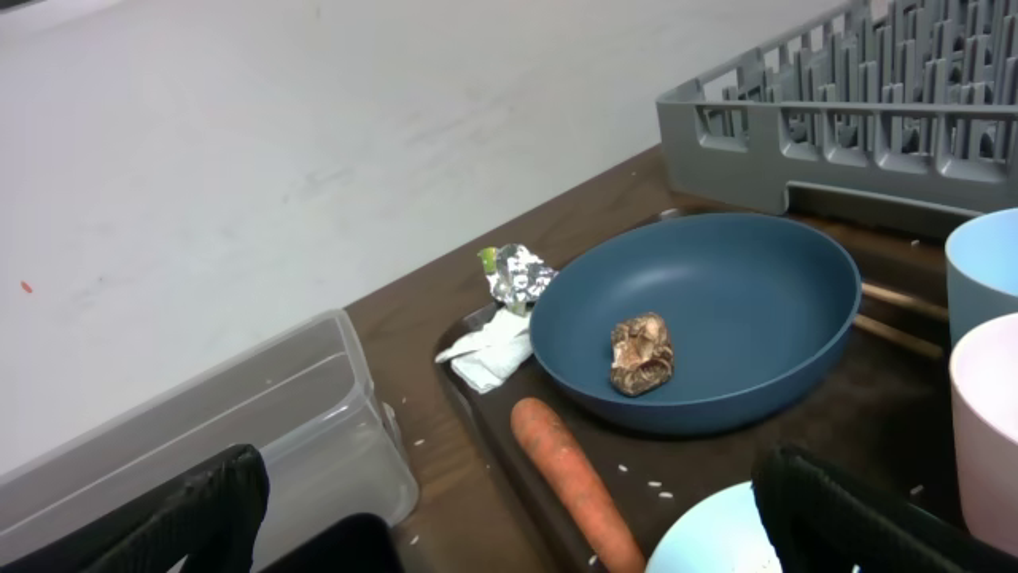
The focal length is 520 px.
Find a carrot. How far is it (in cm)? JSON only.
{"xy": [543, 435], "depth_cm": 29.5}
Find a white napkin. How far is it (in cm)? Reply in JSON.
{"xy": [489, 352], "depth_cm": 40.5}
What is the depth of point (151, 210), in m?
0.503
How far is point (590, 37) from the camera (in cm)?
63.4
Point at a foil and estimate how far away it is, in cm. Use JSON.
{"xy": [517, 272], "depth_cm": 46.7}
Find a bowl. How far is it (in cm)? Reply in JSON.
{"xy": [743, 277], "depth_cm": 38.0}
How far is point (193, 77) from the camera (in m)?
0.484
